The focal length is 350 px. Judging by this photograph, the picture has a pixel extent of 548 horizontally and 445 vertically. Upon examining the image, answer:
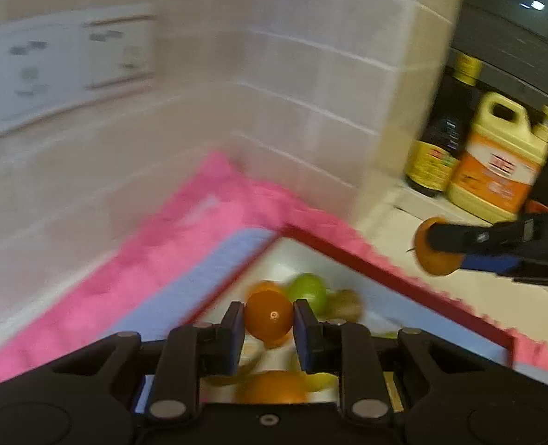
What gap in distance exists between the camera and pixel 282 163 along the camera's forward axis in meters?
0.45

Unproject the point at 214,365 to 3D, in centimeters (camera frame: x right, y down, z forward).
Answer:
(-1.8, 4.4, 9.9)

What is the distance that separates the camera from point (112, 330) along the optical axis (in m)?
0.32

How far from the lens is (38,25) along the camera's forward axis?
0.18 m

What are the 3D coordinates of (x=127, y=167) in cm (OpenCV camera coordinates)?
(-15.5, -5.9, 34.1)

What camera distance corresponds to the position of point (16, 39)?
0.17 meters

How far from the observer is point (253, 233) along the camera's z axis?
44.1 cm

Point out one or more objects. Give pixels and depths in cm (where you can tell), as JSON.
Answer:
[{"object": "brown kiwi", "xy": [346, 303], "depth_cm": 35.1}, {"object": "green fruit", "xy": [307, 291]}, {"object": "dark sauce bottle", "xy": [443, 133], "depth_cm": 53.6}, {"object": "yellow jug", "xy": [499, 161], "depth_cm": 49.8}, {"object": "wall socket plate", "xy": [63, 64], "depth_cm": 21.8}]

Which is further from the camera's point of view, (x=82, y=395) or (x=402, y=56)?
(x=402, y=56)

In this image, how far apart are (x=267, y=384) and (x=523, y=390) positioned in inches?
9.11

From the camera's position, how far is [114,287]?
34.1 centimetres

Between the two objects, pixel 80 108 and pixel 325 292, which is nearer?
pixel 80 108

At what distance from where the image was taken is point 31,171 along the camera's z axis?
243 mm

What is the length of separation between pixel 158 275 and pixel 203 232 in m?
0.08

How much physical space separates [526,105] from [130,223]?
64.7cm

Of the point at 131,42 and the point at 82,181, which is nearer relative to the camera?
the point at 131,42

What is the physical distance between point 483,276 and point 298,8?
50.5 cm

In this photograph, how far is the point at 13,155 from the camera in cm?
22.1
